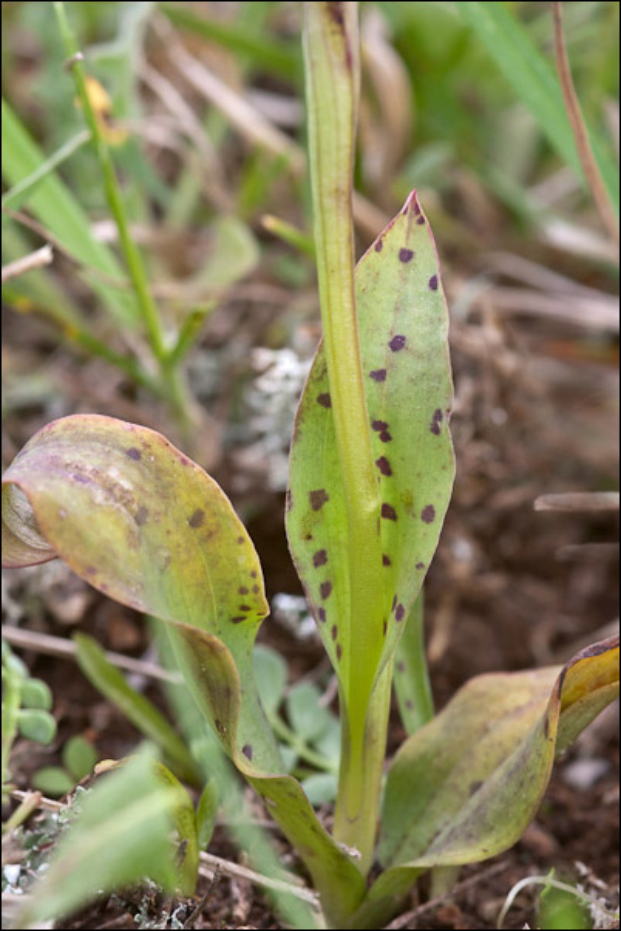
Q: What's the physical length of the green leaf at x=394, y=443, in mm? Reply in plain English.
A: Best guess, 71 millimetres.
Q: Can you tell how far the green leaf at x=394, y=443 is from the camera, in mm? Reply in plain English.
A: Somewhere near 240 millimetres.
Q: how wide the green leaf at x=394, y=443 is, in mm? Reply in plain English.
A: Looks like 22 millimetres.
